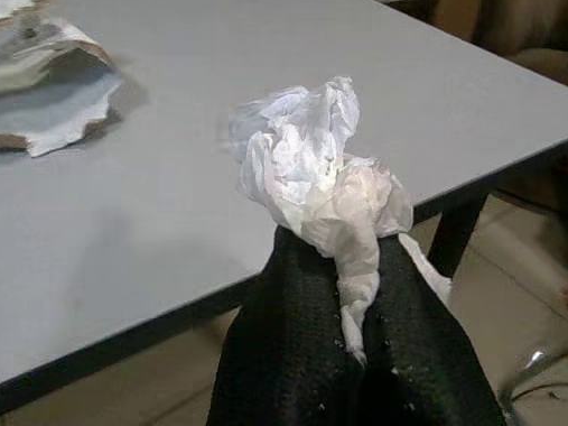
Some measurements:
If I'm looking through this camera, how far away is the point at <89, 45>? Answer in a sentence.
The camera is 25.4 cm from the point at <89, 45>.
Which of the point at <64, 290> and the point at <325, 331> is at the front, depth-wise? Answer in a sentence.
The closer one is the point at <325, 331>.
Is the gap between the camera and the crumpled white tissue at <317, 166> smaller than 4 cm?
No
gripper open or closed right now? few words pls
closed on something
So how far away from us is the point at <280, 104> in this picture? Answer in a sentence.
Its depth is about 9.6 cm.
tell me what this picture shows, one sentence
A black gripper holds a crumpled, thin white tissue-like item at the edge of a light grey table, with a torn piece of whitish material lying at the left and a tiled floor below.
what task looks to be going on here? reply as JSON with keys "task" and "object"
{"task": "picking up or clearing from a table", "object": "crumpled white tissue"}
